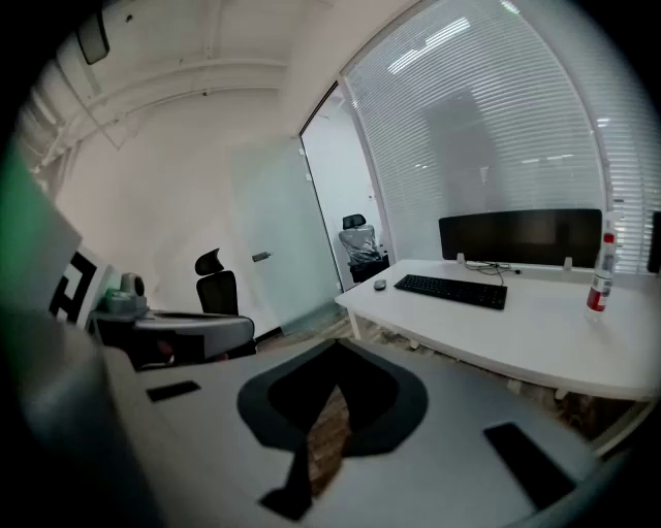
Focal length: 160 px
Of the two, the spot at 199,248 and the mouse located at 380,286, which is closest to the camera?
the mouse located at 380,286
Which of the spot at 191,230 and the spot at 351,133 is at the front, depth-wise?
the spot at 191,230
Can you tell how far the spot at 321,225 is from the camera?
6.1 ft
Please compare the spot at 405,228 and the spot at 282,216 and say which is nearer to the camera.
the spot at 405,228
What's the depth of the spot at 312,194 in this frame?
5.8 ft
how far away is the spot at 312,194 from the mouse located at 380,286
4.8 ft
